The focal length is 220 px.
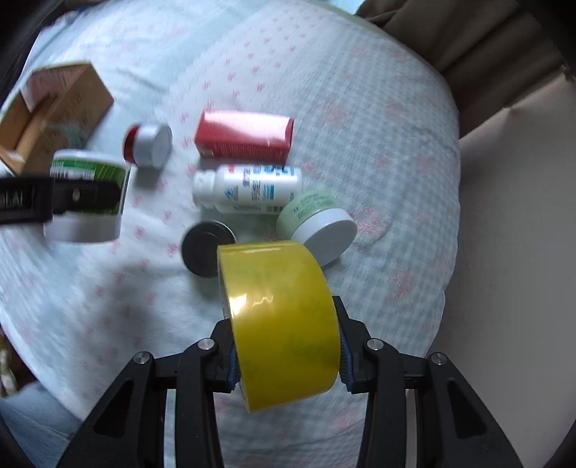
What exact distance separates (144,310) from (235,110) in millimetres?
260

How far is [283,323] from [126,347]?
23.3 cm

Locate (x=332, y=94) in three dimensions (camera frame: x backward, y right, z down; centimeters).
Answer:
(-25.9, 6.4, -22.0)

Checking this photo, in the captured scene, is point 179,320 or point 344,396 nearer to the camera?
point 179,320

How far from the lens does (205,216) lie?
0.223 m

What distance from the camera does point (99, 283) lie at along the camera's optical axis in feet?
0.618

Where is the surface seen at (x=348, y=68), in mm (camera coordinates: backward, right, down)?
(-269, 101, -296)

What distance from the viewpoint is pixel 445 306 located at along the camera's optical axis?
1.283ft

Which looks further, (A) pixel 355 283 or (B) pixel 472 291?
(B) pixel 472 291

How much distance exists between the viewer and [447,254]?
28.6 centimetres

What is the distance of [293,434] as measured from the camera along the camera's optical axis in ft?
0.687

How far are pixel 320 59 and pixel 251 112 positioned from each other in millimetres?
172

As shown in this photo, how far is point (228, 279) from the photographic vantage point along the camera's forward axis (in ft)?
0.277

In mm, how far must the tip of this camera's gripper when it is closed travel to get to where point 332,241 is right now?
88

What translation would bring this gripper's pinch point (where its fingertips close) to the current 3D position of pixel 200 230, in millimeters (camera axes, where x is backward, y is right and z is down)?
(-55, -78, -50)

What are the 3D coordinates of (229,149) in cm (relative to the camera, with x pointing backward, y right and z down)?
(-20.9, -6.1, -10.1)

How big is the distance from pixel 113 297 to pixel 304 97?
349 mm

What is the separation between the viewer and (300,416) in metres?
0.216

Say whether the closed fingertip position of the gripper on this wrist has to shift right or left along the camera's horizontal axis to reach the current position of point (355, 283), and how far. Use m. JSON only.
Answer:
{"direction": "right", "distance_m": 0.076}

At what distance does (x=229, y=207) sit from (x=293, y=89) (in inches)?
7.78

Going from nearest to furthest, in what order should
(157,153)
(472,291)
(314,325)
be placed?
(314,325) → (157,153) → (472,291)

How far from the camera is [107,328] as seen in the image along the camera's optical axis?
18.3cm

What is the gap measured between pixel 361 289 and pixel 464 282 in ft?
1.097

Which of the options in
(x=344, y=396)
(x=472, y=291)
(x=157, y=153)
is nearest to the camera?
(x=157, y=153)

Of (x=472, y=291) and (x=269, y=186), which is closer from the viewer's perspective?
(x=269, y=186)

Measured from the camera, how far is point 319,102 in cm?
25.4

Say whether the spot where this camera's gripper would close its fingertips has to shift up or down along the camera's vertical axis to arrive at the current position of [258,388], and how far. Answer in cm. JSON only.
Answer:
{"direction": "down", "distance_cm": 1.8}
